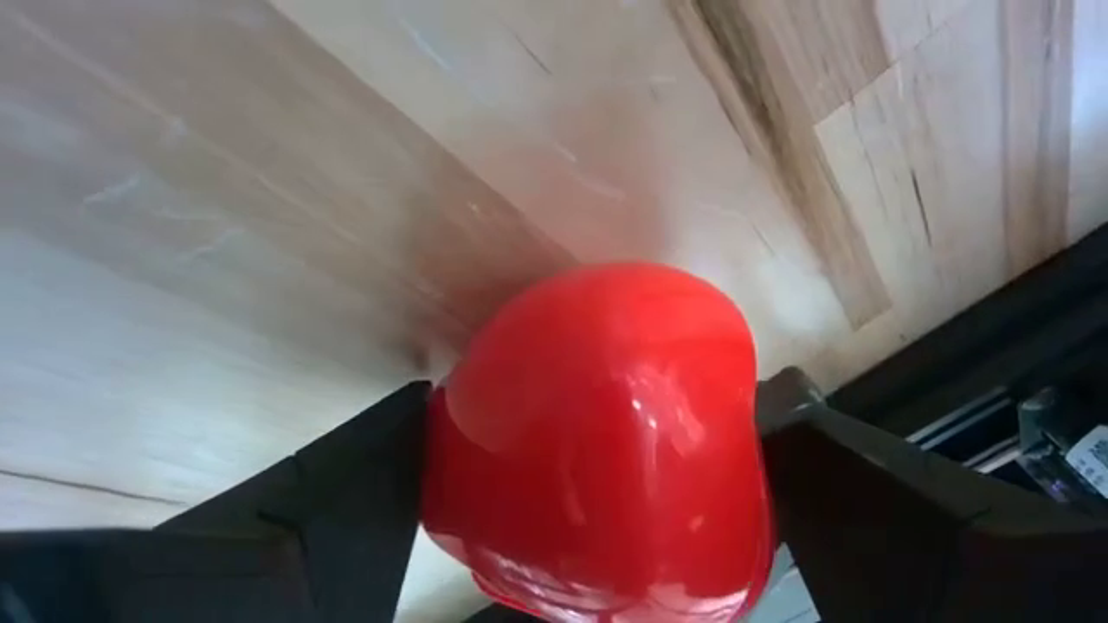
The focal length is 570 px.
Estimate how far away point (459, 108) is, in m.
0.08
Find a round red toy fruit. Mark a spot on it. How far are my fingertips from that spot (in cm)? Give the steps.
Where the fingertips would meet: pixel (606, 406), depth ≈ 10.9 cm
Round red toy fruit: pixel (598, 499), depth ≈ 7.7 cm
Ahead = object depth − fingertip depth = 7.7 − 10.9 = -3.2 cm
Right of the fingertips ≈ -0.4 cm
Down from the fingertips ≈ 0.7 cm
Distance = √(ahead² + right² + down²) = √((-3.2)² + (-0.4)² + 0.7²) = 3.3 cm
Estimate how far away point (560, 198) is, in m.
0.09
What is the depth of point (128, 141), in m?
0.07
